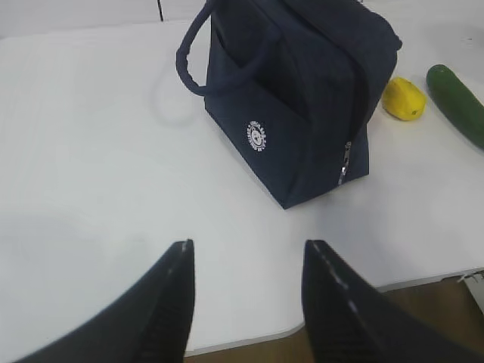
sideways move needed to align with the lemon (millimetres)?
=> right: 187
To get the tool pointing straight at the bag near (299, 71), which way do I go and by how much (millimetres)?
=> right: 37, up: 46
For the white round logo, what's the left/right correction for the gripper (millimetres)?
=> right: 7
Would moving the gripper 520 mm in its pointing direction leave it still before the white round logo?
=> nope
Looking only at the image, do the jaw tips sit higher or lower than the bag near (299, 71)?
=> lower
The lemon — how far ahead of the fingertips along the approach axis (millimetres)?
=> 348
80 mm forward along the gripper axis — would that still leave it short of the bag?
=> yep
